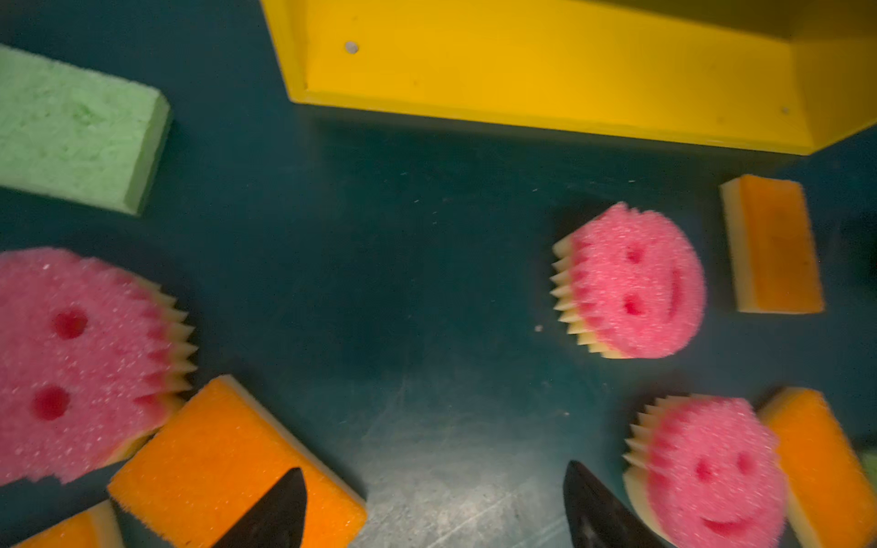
Which direction, left or right, do you sweep the orange sponge at [223, 450] to get it farther from the gripper, as the camera sees it?

left

If a cursor that belongs on the green sponge at [83, 122] sat on the orange sponge at [223, 450] instead, which way would it be off, left or right?

right

